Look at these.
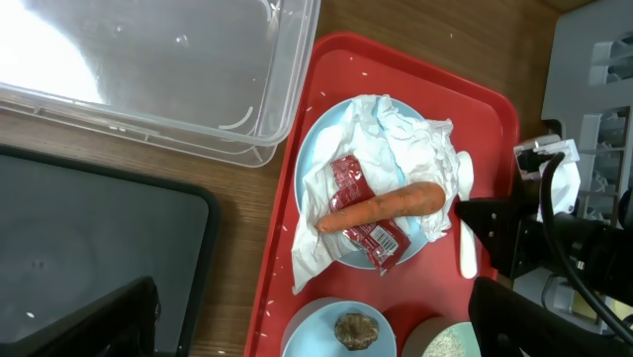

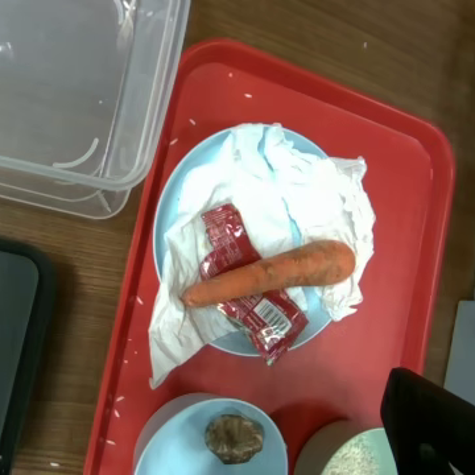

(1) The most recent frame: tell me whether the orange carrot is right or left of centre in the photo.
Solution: Right.
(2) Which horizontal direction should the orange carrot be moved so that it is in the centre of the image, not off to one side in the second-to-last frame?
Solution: Left.
